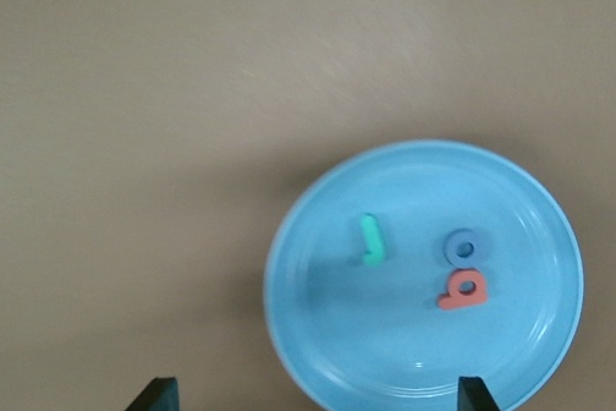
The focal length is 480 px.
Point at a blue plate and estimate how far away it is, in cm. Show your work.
Position in the image: (361, 267)
Opposite edges: (274, 344), (570, 230)
Apparent size = √((570 − 274)² + (344 − 230)²) = 317 px
Physical size ≈ 19.6 cm
Distance from the camera = focal length × physical size ÷ apparent size = 480 × 19.6 ÷ 317 = 29.7 cm
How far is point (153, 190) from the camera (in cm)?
30.3
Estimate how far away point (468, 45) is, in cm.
28.8
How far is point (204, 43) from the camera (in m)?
0.285
